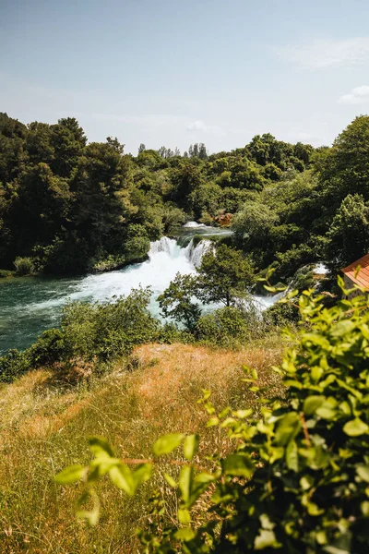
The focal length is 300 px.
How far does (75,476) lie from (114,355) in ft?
32.5

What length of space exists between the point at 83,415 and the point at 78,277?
21567 millimetres

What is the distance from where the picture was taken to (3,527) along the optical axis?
7.68 ft

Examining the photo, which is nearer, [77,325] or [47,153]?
[77,325]

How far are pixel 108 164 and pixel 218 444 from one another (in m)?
25.1

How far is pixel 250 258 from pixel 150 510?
18.5 meters

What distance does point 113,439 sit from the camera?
349 centimetres

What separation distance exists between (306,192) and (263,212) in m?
3.94

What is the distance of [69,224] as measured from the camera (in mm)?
27844

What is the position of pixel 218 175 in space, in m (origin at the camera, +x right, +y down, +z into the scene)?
(5.52, -16.56, 48.41)

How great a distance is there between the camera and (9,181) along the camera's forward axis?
3155cm

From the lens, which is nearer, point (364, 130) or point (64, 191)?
point (364, 130)

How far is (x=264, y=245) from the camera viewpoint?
20.2 m

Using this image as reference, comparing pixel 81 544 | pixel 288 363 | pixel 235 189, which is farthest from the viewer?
pixel 235 189

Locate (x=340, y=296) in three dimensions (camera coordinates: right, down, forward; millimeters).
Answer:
(6033, 765, 11391)

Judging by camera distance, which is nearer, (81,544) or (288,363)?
(288,363)

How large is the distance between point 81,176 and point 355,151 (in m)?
20.4

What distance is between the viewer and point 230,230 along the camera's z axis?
30.2 metres

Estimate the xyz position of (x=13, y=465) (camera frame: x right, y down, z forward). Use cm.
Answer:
(-180, 198, 310)

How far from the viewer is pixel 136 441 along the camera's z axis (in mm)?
3279

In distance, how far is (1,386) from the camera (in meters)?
10.4

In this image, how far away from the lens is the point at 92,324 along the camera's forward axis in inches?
423

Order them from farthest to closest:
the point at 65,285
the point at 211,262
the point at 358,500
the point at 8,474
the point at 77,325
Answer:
the point at 65,285
the point at 211,262
the point at 77,325
the point at 8,474
the point at 358,500
